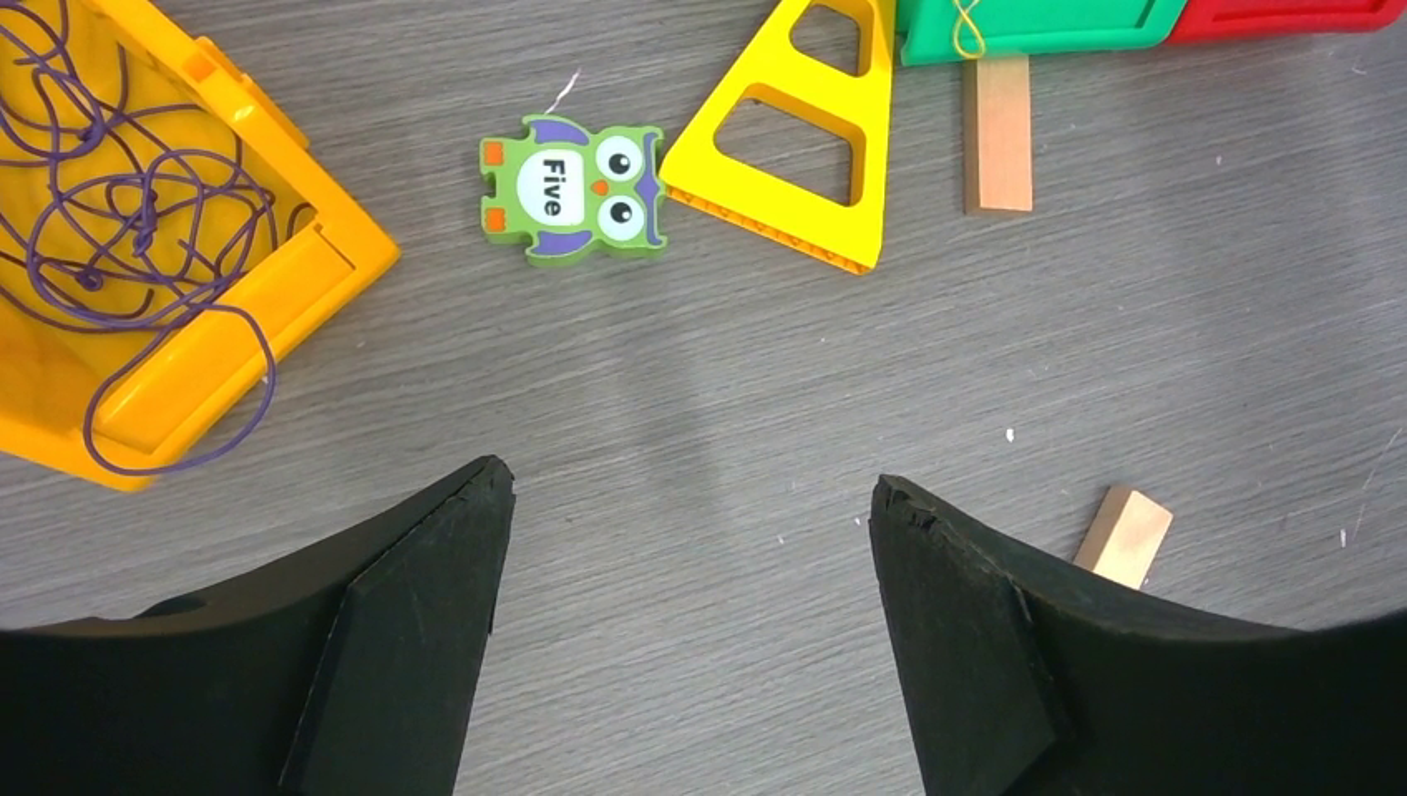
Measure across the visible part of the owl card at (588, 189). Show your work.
True span ≈ 6.3 cm
Endpoints: (494, 192), (662, 187)
Apparent span = √((662 - 494)² + (192 - 187)²) = 168 px
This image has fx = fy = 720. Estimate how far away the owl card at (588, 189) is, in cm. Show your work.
Distance = focal length · true span / apparent span = 720 · 6.3 / 168 = 27.0 cm
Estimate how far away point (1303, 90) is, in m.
0.35
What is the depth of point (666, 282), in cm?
29.4
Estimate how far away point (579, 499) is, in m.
0.29
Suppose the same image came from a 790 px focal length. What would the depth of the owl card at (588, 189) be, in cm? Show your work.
Distance = focal length · true span / apparent span = 790 · 6.3 / 168 = 29.6 cm
